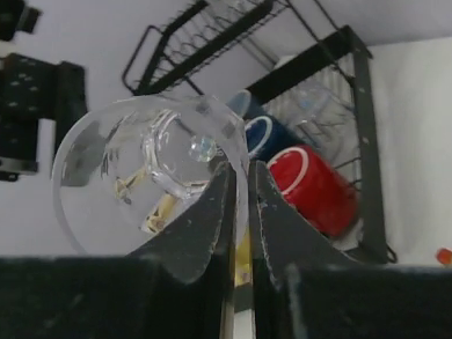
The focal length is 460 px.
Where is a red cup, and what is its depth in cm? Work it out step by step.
Location: (311, 186)
Endpoints: (277, 154), (350, 222)
Span in the image = sqrt((350 - 277)^2 + (222 - 154)^2) = 100 px
Actual span ≈ 11.6 cm
Distance = focal length * actual span / span in the image = 460 * 11.6 / 100 = 53.4 cm
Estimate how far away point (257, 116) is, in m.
0.71
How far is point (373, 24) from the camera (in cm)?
72.6
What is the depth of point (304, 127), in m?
0.58
